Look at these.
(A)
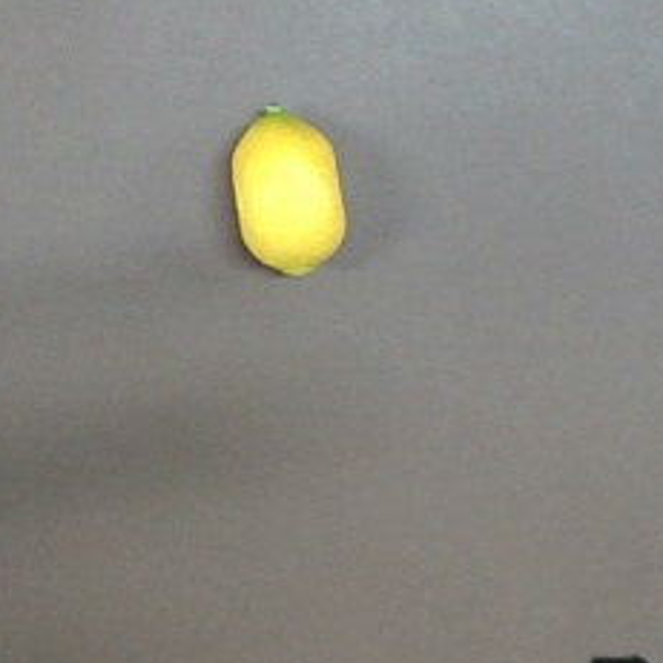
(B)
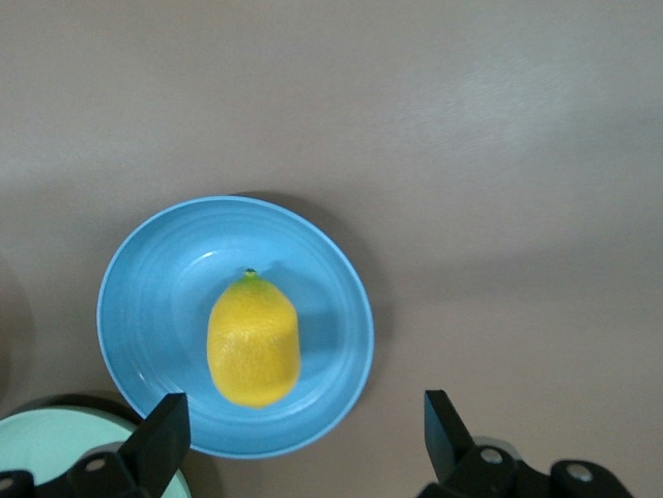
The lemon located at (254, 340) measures 0.06 metres across.
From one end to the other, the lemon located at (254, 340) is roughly 0.09 metres.
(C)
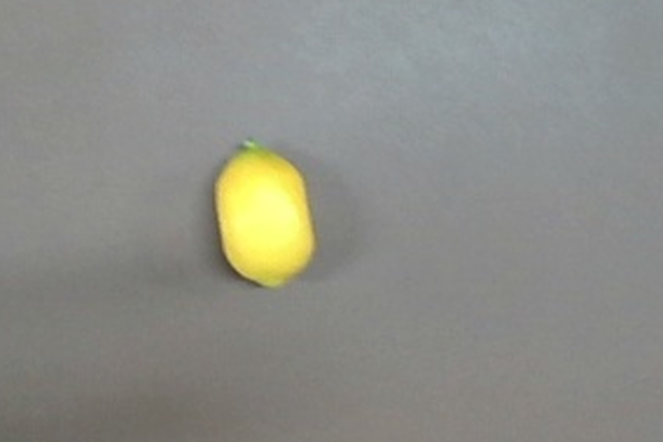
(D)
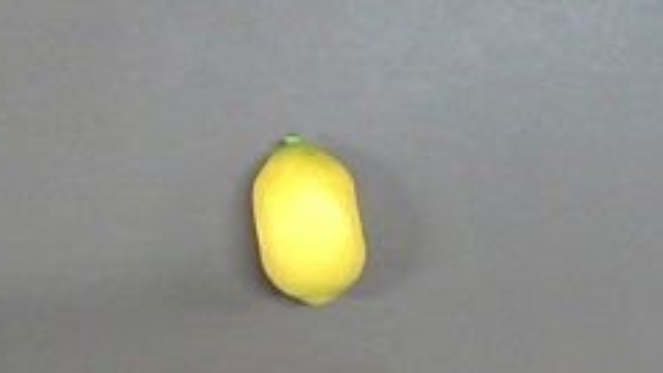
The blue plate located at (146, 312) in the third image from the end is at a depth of 0.29 metres.
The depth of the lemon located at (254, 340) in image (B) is 0.24 metres.
